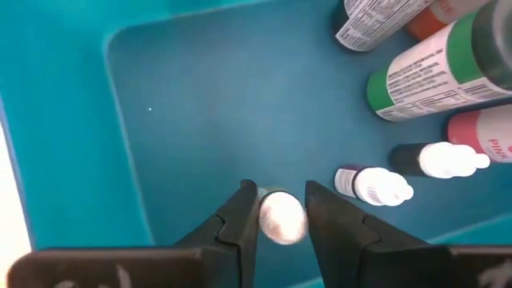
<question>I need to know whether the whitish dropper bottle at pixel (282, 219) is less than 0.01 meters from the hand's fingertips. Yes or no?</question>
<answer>No</answer>
